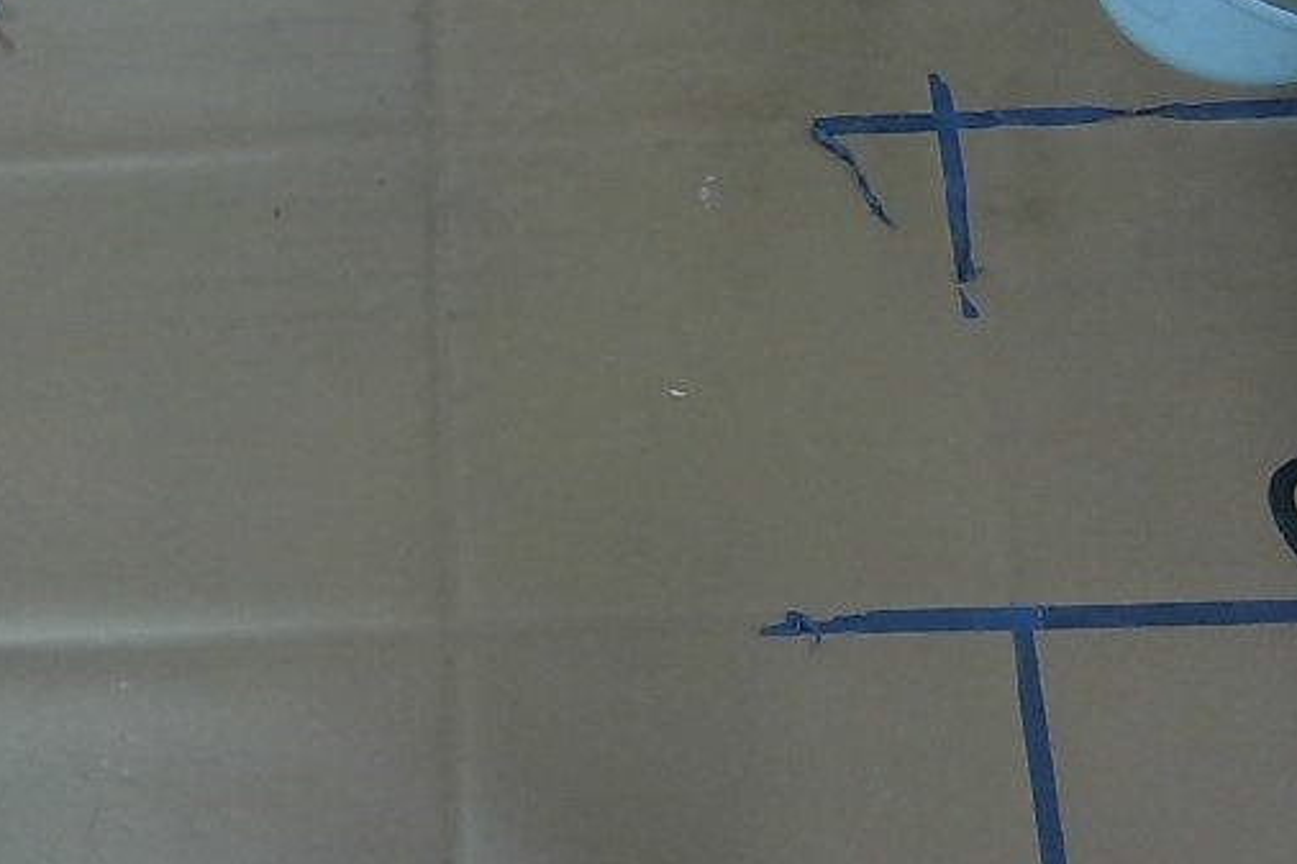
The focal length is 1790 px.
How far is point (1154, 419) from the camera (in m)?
0.806
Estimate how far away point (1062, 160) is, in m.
0.865
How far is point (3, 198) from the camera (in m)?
0.888
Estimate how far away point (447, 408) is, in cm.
83.0
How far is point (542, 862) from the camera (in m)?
0.744
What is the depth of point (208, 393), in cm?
83.8
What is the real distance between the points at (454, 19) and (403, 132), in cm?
6.7
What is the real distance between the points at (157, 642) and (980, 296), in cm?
41.0
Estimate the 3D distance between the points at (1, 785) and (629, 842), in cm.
26.9
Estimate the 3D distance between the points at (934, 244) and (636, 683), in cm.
25.1
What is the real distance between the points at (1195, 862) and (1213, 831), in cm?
1.5
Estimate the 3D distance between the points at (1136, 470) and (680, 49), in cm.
28.9
